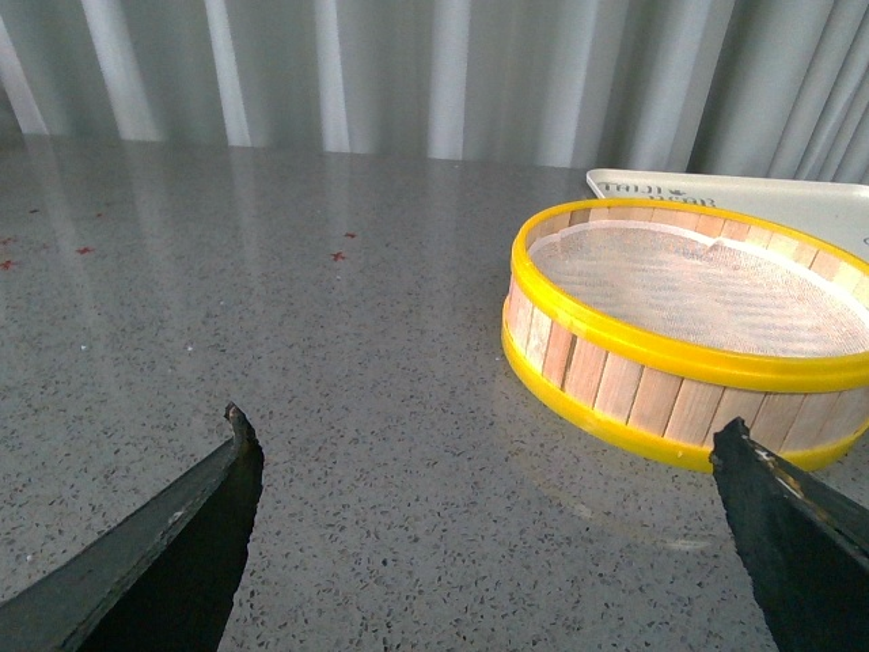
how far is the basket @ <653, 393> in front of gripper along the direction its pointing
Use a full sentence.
In the pointing direction, the distance still to close between the jaws and the basket is 0.127 m.
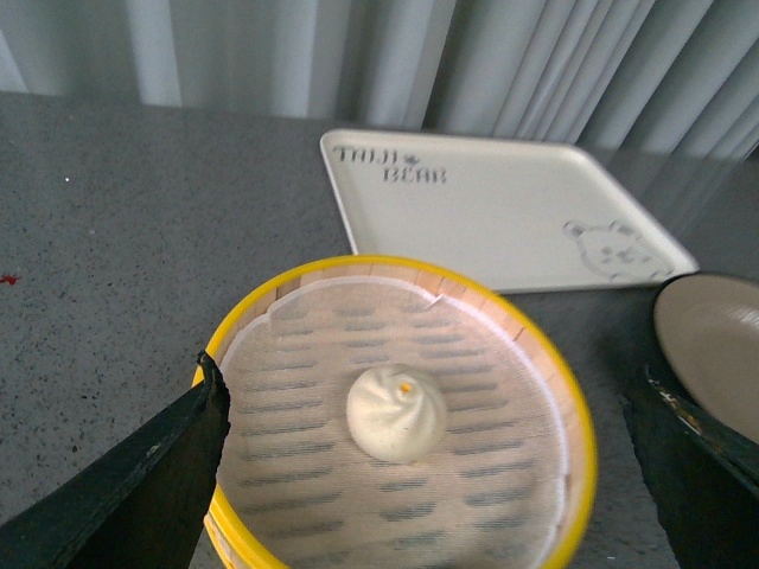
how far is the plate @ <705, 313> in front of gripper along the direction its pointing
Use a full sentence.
In the pointing direction, the distance still to close between the jaws and the plate @ <705, 313> is 0.274 m.
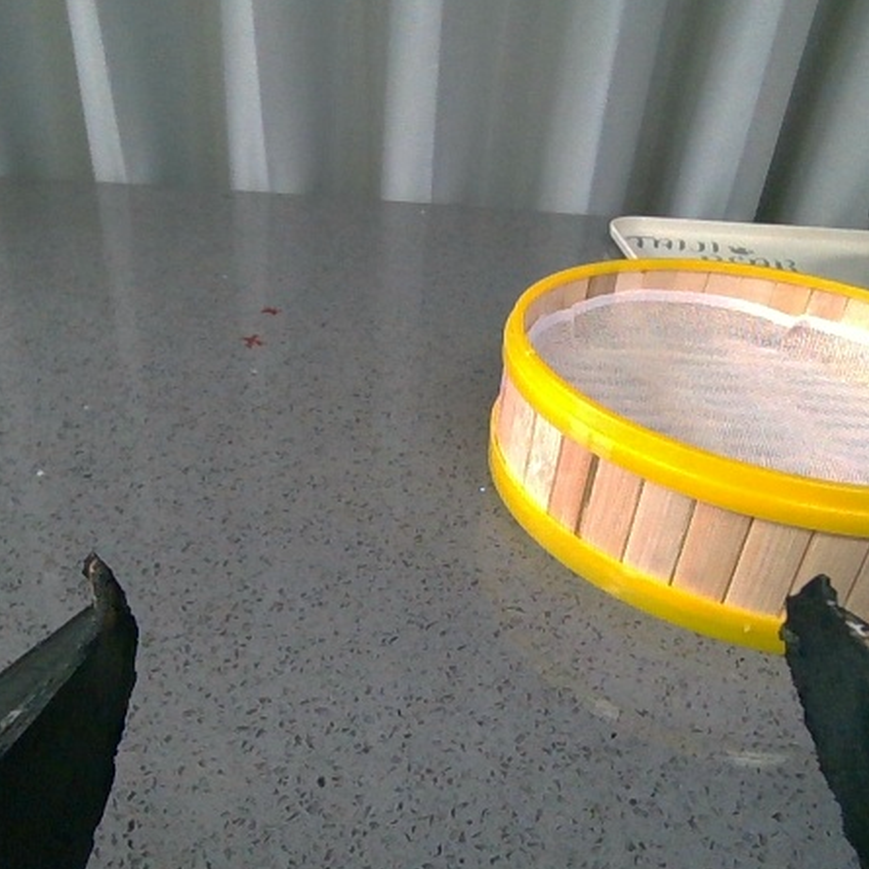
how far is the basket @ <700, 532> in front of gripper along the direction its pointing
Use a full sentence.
In the pointing direction, the distance still to close between the jaws and the basket is 0.128 m.
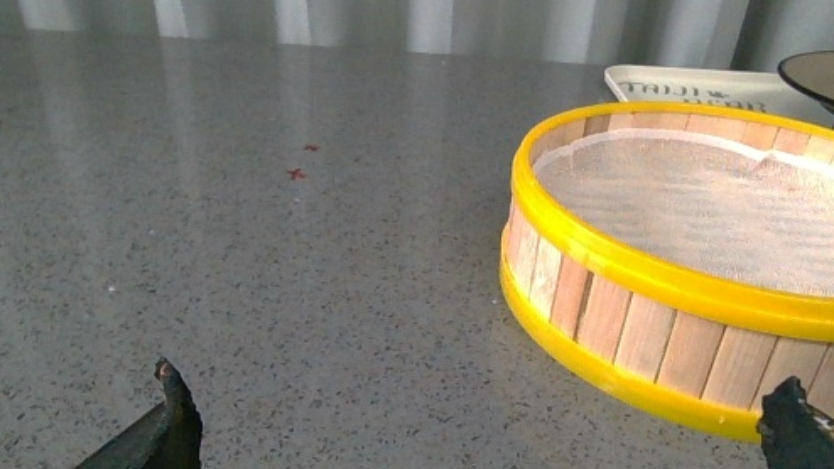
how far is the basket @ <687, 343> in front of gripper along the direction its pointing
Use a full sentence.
In the pointing direction, the distance still to close between the jaws and the basket is 0.128 m.
